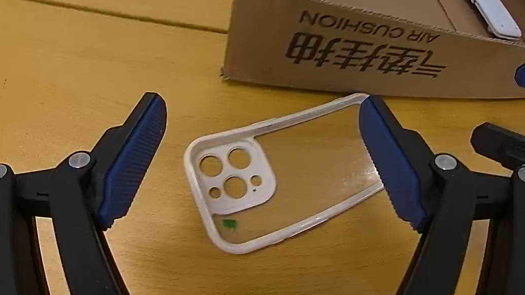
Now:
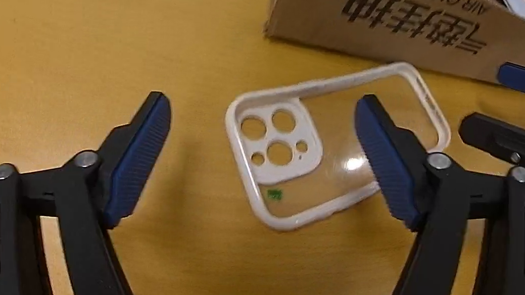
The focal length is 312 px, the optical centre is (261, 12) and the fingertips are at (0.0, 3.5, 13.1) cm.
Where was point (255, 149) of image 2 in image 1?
[212, 184]
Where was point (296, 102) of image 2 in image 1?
[251, 141]
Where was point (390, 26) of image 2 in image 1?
[337, 63]
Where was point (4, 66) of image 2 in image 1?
[0, 119]
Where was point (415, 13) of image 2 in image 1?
[359, 50]
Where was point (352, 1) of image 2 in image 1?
[293, 46]
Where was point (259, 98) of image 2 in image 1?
[215, 139]
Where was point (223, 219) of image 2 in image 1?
[184, 245]
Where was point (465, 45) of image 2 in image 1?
[422, 71]
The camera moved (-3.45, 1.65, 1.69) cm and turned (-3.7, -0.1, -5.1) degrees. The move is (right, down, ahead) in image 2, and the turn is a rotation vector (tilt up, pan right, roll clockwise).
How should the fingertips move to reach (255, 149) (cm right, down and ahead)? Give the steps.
Match in image 1: (212, 184)
Lens distortion: too large to triangulate
Estimated depth ≈ 15.4 cm
Right of the camera ≈ -0.3 cm
Down from the camera ≈ 7.3 cm
Offset = (right, down, depth) - fingertips = (-0.3, 7.3, 15.4) - (0.0, 3.5, 13.1) = (-0.3, 3.8, 2.3) cm
Between the fingers? no
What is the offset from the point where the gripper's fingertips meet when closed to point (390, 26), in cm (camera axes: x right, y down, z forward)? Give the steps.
Match in image 1: (337, 63)
Lens distortion: too large to triangulate
Estimated depth ≈ 18.8 cm
Right of the camera ≈ 8.3 cm
Down from the camera ≈ 0.9 cm
Offset = (right, down, depth) - fingertips = (8.3, 0.9, 18.8) - (0.0, 3.5, 13.1) = (8.3, -2.6, 5.7) cm
Between the fingers? no
